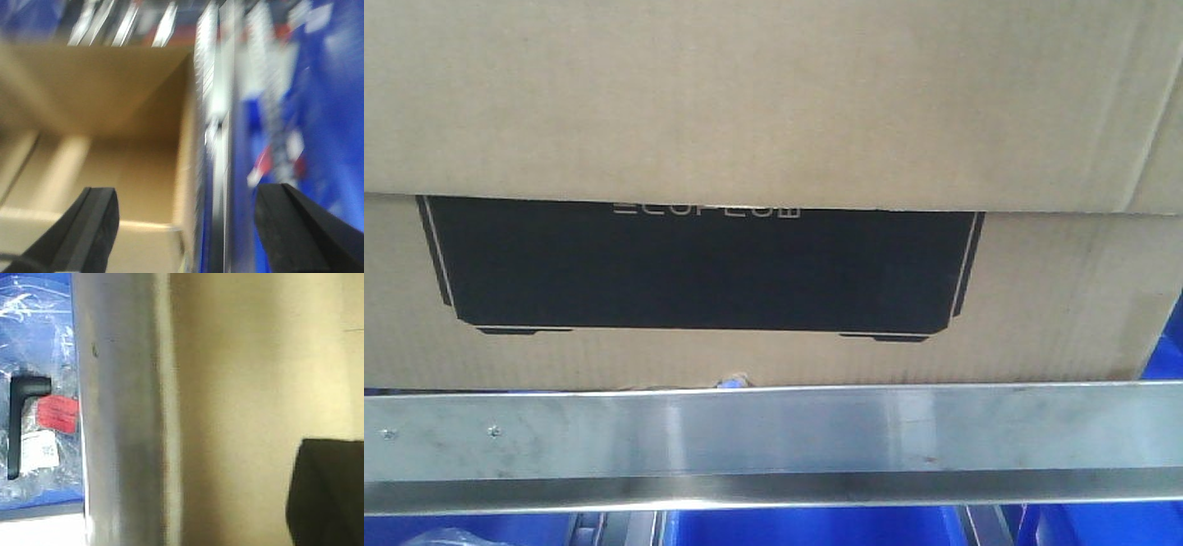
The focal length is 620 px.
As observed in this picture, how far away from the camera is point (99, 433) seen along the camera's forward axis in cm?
8.1

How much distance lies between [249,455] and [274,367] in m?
0.05

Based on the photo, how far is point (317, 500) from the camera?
0.354 feet

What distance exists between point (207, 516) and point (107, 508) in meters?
0.27

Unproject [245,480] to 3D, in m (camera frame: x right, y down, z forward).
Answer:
(0.034, 0.038, 0.343)

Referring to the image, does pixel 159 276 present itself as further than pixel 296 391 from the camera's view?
No

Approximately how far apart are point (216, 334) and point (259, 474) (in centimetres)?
7.9

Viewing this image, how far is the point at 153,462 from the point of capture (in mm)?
66

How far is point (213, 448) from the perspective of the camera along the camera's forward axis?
1.114ft

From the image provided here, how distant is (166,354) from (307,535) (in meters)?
0.06

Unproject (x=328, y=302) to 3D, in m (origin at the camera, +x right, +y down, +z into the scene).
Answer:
(0.081, -0.060, 0.348)

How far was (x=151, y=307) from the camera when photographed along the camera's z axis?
0.204 feet

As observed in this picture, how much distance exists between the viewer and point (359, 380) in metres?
0.36

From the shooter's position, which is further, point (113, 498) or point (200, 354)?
point (200, 354)

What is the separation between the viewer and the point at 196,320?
33.4 centimetres

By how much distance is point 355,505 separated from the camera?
0.322 feet

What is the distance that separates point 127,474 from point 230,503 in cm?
28.0

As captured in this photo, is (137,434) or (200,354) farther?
(200,354)

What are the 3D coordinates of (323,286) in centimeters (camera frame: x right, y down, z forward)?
(7.8, -6.9, 34.6)

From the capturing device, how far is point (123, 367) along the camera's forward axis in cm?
6.7
